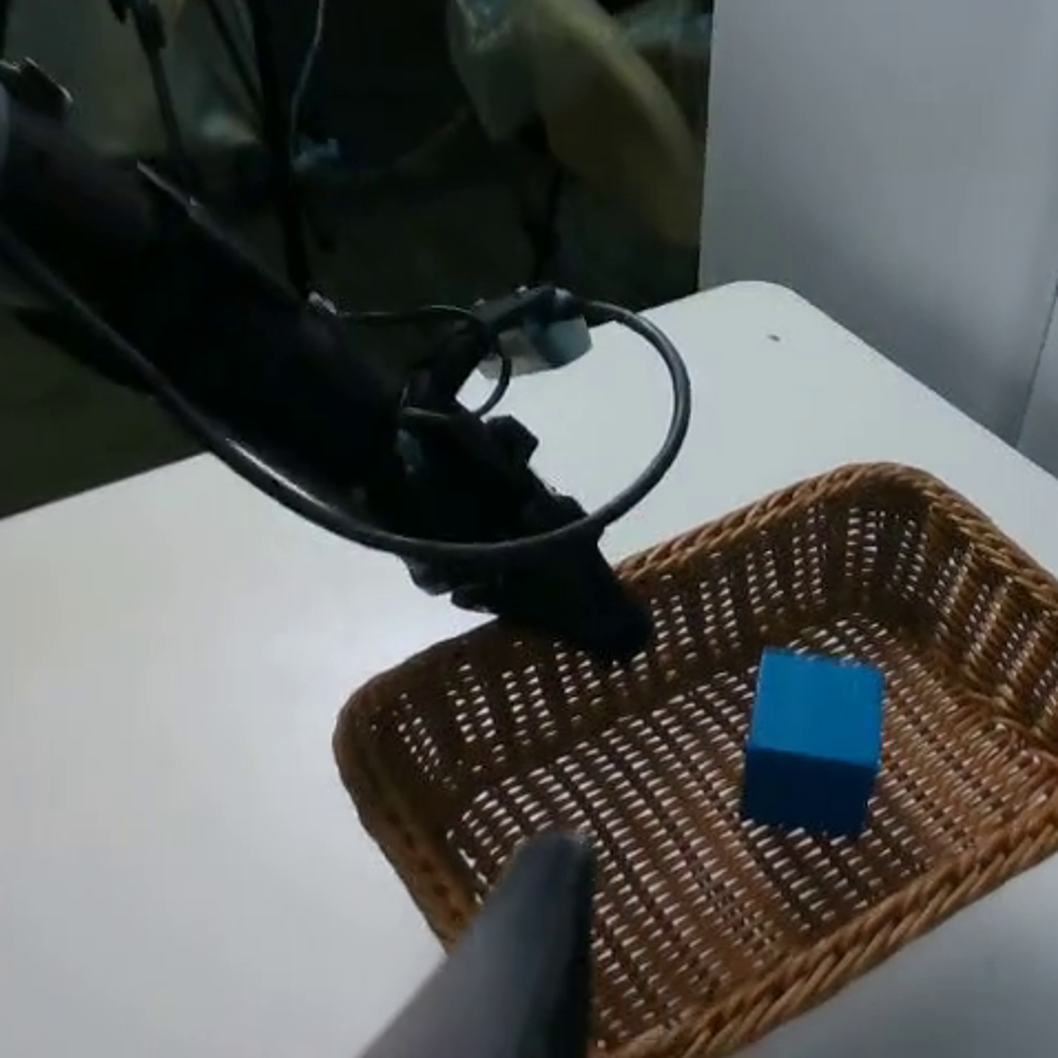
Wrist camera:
**The blue cube near <815, 727> wider than 120mm?**
no

**Toward which side of the image, left or right, must the blue cube near <815, 727> move to be horizontally centred?**
left

**Does the blue cube near <815, 727> appear to the left or to the right of the wicker basket near <1032, 724> in the frame?**
left

